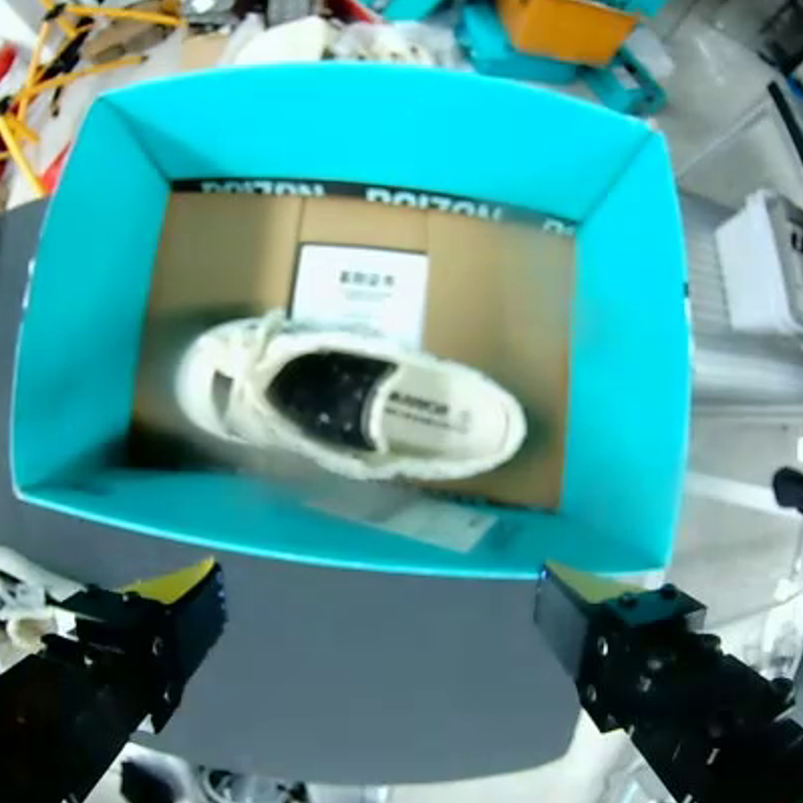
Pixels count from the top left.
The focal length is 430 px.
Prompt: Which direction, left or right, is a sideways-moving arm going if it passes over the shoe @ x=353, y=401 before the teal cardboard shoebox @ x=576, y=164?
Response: Right

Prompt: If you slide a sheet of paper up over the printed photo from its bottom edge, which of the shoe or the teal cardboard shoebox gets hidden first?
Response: The shoe

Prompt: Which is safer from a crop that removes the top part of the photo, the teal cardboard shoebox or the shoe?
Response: The shoe

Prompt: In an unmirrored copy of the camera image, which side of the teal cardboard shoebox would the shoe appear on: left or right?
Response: Left

